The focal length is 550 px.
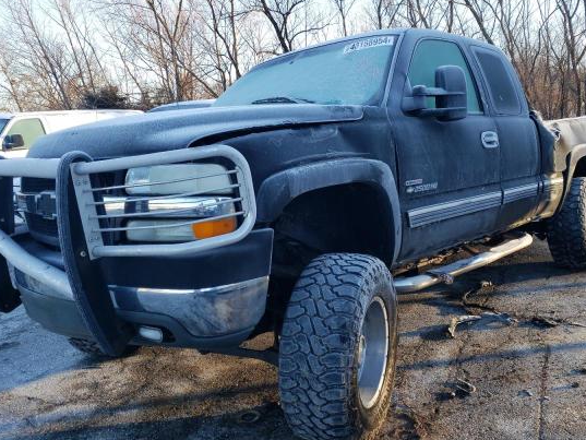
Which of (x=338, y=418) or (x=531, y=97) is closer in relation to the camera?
(x=338, y=418)

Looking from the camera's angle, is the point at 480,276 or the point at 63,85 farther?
the point at 63,85

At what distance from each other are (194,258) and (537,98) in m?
19.6

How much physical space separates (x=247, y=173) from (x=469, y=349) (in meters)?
2.09

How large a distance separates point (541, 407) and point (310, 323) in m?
1.28

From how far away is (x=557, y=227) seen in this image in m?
4.76

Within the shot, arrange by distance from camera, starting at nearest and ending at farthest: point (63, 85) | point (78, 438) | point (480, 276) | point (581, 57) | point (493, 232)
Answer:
1. point (78, 438)
2. point (493, 232)
3. point (480, 276)
4. point (581, 57)
5. point (63, 85)

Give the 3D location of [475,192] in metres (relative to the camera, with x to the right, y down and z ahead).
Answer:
(1.18, -0.18, 3.59)

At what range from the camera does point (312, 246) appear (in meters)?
2.78

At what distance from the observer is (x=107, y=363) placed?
3.50 metres

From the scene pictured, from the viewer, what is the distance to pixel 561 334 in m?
3.48

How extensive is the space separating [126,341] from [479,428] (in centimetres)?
159

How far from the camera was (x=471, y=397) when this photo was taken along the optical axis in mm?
2740

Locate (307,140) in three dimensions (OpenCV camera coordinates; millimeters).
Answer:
(62, -348, 2415)

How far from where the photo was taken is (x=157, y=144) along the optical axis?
2084 millimetres

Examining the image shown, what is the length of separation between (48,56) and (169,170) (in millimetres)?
27490

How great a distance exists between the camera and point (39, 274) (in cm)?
221

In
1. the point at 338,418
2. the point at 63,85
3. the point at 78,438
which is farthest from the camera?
the point at 63,85

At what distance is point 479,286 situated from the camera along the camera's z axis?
4.66m

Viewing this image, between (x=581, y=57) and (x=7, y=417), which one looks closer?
(x=7, y=417)

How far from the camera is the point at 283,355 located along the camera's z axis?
2211mm

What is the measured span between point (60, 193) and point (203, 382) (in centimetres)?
162

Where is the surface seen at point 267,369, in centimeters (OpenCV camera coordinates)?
(-15, 89, 327)
